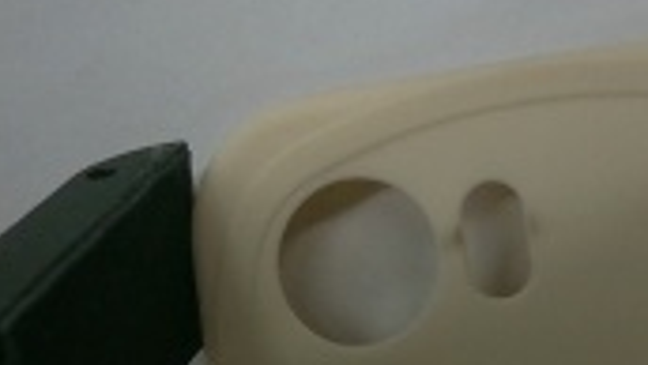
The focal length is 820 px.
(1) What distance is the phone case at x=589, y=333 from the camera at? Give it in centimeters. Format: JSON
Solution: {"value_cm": 7.8}
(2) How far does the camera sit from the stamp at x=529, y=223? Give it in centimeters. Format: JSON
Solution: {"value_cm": null}
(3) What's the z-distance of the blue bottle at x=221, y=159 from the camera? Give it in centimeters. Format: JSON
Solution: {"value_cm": null}
